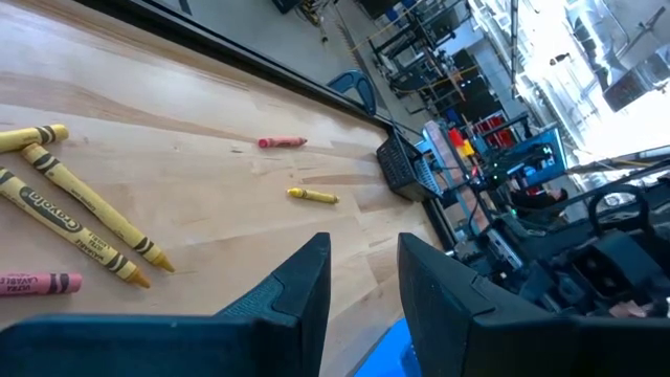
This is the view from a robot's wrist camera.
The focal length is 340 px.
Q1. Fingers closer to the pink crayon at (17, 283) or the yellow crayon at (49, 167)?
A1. pink crayon

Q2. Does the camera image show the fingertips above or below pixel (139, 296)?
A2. above

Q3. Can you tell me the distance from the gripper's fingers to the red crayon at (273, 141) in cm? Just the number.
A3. 26.6

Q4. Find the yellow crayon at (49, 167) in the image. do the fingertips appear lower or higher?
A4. lower

